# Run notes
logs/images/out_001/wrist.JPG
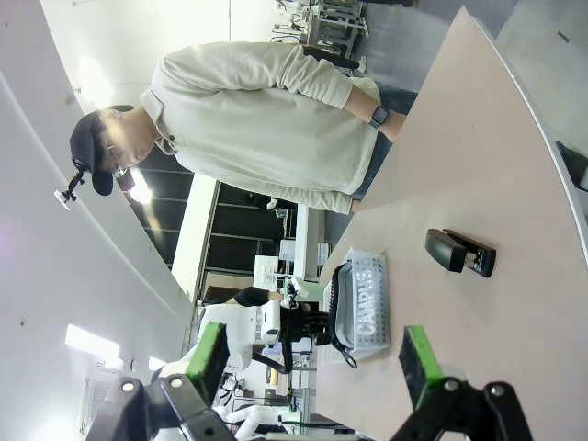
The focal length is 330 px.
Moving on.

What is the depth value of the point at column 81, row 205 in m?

~2.44 metres

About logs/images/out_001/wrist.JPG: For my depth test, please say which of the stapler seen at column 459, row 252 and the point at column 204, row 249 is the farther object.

the point at column 204, row 249

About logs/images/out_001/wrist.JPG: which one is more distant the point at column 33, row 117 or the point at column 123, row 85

the point at column 123, row 85

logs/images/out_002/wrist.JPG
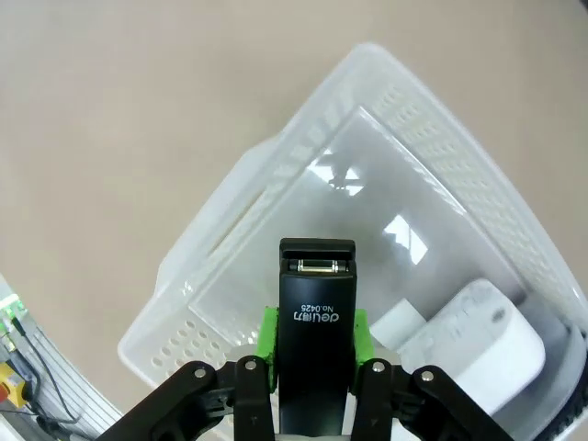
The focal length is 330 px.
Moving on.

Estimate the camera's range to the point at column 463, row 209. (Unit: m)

~0.21 metres

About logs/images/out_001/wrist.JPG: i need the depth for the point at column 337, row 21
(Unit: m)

~3.53 metres

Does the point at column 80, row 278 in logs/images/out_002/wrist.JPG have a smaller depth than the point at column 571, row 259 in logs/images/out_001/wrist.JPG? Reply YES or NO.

NO

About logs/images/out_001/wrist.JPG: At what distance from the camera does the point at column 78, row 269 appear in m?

~2.36 metres

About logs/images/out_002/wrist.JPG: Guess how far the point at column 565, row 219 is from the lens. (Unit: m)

~0.19 metres

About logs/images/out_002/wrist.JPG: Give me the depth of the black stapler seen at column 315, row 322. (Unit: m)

~0.11 metres

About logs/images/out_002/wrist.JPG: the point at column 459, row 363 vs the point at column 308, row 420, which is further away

the point at column 459, row 363

